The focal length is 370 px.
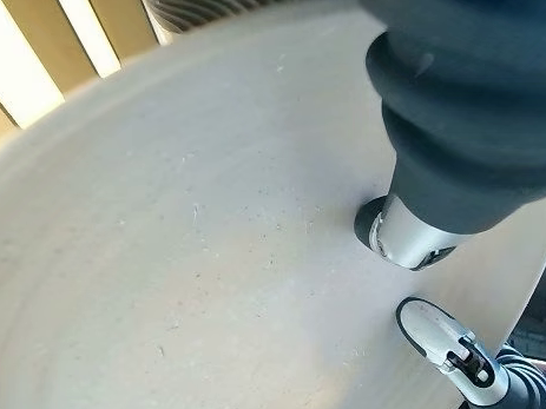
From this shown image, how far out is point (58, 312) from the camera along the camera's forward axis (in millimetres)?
96

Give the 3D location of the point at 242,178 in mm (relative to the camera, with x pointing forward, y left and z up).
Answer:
(98, 8, 7)

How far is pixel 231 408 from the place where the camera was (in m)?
0.142

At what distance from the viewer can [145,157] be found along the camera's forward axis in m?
0.081

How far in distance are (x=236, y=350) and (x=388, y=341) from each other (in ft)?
0.245

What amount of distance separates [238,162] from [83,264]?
45mm

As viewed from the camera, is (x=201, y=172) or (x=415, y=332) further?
(x=415, y=332)

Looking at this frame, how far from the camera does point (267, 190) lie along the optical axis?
0.105 m

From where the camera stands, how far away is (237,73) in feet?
0.246

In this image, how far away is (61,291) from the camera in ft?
0.306

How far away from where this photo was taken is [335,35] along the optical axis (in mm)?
76

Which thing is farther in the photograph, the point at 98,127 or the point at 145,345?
the point at 145,345

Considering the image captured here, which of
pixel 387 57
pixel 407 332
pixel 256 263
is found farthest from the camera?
pixel 407 332

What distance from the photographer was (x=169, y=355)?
0.119m

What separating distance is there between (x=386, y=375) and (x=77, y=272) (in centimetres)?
14.3

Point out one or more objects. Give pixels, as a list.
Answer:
- plate (190,277)

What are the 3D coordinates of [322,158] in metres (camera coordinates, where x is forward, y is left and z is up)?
(0.104, -0.014, 0.013)
